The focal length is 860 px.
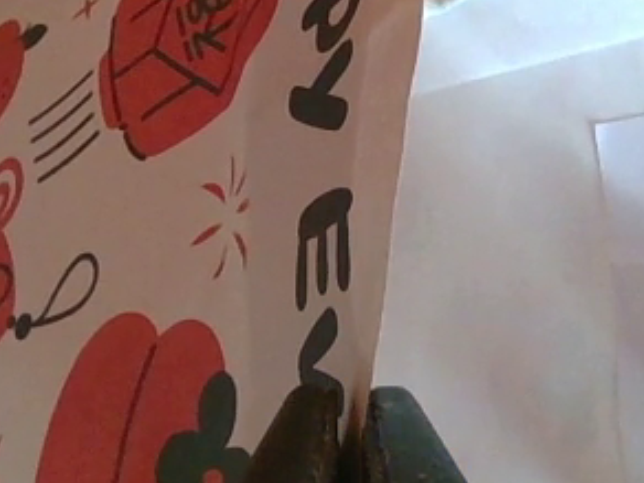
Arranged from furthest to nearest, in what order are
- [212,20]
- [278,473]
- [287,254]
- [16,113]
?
1. [16,113]
2. [212,20]
3. [287,254]
4. [278,473]

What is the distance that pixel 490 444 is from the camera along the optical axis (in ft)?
0.735

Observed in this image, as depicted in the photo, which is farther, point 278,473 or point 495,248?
point 495,248

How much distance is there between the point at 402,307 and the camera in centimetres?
24.8

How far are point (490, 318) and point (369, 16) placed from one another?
13.2cm

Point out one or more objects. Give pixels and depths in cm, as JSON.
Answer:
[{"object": "paper bag", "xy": [133, 175], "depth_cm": 14.9}]

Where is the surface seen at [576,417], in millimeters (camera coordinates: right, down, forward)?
(61, 42, 211)

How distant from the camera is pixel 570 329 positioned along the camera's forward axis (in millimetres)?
216

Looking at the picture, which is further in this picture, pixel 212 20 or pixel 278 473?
pixel 212 20

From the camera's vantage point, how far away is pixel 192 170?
13.8cm

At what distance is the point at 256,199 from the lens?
4.87 inches

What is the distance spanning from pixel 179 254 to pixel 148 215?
0.012m

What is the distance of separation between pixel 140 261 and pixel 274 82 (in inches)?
1.51

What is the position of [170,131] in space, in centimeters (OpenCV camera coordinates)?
(-2.5, -1.9, 14.5)

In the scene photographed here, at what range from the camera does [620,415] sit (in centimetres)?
20.5

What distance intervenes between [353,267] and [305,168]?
18 millimetres

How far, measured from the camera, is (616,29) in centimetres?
20.7

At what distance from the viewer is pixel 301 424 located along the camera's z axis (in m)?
0.082
